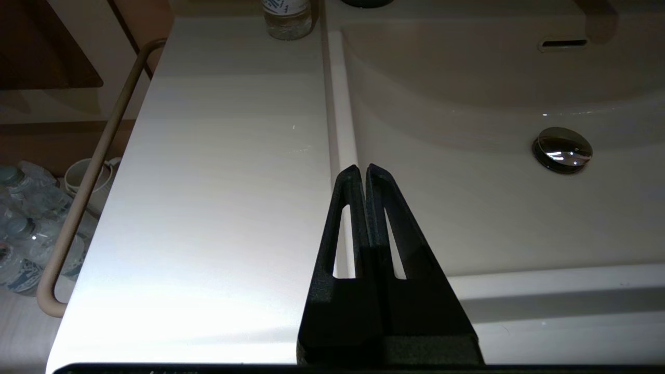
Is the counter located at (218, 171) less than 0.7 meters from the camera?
yes
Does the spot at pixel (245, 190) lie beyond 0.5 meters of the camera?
no
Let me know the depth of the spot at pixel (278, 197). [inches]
12.6 inches
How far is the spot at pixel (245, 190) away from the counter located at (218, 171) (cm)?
3.8 centimeters
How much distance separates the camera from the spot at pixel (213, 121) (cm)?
37.9 centimeters
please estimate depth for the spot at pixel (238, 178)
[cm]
33.3 centimeters
